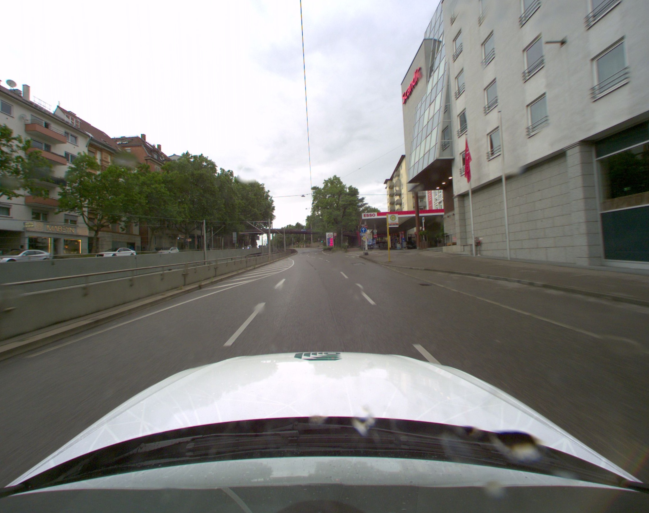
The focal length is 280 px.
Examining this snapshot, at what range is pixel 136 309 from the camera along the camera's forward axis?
22.4 feet

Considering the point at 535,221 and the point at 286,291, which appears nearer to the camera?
the point at 286,291

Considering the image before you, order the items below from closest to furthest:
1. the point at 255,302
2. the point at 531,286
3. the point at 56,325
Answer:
1. the point at 56,325
2. the point at 255,302
3. the point at 531,286

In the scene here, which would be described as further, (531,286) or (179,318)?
(531,286)

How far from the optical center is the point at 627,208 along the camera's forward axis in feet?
34.7

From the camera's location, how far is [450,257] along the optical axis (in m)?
18.2

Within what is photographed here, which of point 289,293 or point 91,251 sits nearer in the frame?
point 289,293

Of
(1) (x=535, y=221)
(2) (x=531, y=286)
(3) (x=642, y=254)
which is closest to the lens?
(2) (x=531, y=286)

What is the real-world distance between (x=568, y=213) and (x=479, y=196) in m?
6.74

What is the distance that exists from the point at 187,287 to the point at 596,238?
15.9 m

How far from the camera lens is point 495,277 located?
11117 mm

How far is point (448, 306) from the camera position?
710 cm

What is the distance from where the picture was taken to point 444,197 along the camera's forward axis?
31.5 metres

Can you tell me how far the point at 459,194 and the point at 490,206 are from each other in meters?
3.36

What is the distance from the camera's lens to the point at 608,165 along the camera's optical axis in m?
12.7

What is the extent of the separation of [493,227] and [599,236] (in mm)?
6543

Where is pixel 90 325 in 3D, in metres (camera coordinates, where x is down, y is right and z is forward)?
(1.34, -4.63, 5.45)

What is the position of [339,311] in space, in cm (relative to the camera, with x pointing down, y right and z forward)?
(126, 34, 663)

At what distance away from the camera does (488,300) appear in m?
7.68

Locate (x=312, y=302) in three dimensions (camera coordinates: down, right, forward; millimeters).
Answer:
(1229, -362, 7675)

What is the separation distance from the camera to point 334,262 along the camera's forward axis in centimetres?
2345

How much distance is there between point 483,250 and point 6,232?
47.8 metres

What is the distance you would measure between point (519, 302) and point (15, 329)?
33.9 ft
